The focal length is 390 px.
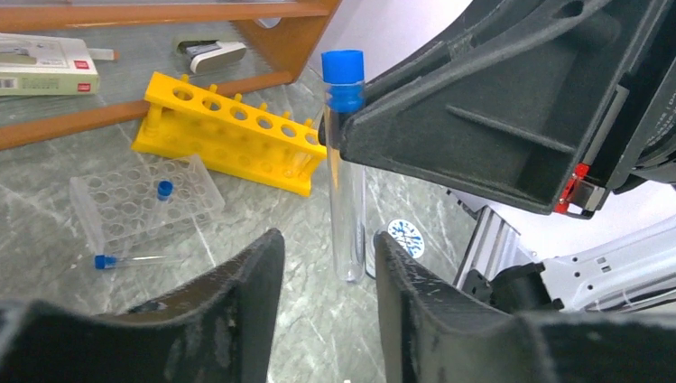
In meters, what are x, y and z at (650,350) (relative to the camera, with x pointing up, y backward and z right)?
(-0.013, -0.031, 0.026)

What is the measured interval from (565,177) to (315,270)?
0.40 m

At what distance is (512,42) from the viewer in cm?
11.6

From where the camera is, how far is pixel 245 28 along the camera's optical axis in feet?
2.24

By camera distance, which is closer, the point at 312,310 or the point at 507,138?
the point at 507,138

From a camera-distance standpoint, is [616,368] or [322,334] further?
[322,334]

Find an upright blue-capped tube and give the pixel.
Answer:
(346,199)

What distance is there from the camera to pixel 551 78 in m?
0.13

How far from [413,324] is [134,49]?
2.018 feet

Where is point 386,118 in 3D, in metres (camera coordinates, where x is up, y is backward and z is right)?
(0.021, -0.113, 0.014)

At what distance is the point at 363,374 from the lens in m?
0.45

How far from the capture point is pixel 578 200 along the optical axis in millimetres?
137

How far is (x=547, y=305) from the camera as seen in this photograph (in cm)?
45.5

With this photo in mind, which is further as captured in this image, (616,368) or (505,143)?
(505,143)

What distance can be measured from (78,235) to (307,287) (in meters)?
0.25

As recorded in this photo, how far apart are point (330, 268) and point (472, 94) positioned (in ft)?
1.36

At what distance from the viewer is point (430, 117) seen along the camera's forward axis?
0.388ft

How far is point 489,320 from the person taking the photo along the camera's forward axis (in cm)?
6.6
